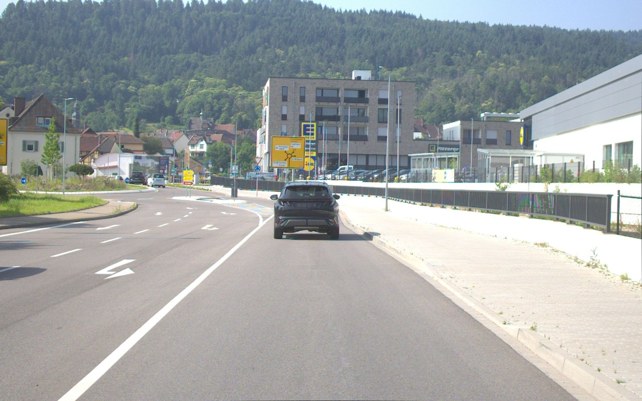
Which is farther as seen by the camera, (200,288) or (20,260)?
(20,260)

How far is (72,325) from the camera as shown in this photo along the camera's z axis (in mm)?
12470

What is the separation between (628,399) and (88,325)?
21.5 ft

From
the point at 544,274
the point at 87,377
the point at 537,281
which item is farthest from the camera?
the point at 544,274

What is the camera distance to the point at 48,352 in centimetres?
1059

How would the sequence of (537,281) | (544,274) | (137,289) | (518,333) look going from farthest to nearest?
(544,274) → (537,281) → (137,289) → (518,333)

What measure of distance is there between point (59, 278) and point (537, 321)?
8934mm

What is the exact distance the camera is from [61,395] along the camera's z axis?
8413mm

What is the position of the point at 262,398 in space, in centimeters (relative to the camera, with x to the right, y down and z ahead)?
(-41, 148, 841)

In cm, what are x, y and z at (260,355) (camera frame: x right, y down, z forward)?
(-53, 144, 1042)

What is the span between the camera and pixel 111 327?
1228 cm

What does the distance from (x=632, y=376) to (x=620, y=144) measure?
62.3 metres

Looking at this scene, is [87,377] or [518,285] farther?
[518,285]

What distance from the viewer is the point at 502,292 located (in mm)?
16532

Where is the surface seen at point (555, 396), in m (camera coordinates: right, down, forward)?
(1.77, 1.49, 8.60)

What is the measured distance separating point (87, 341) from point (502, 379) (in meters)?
4.22

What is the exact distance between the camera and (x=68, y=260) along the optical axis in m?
23.9

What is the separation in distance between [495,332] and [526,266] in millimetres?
9103

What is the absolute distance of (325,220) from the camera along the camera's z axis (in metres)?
31.6

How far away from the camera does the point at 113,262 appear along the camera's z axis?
76.0 ft

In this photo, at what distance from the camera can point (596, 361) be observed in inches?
381

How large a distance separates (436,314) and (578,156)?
59656 mm
